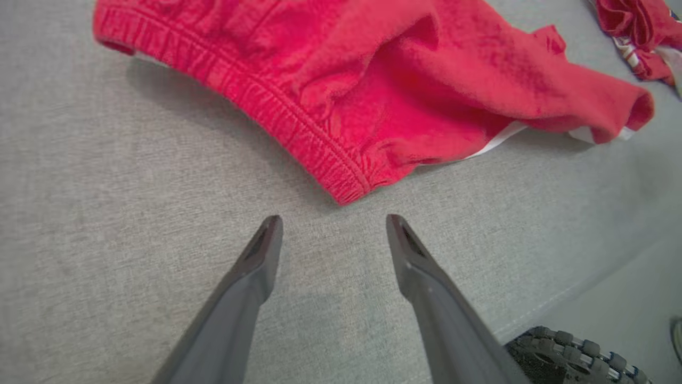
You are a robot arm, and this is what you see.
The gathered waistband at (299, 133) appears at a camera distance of 5 in.
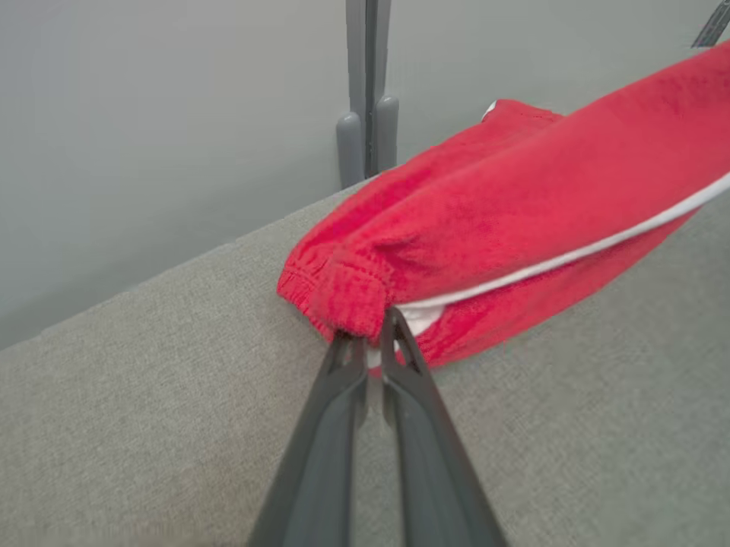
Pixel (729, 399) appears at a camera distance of 8 in.
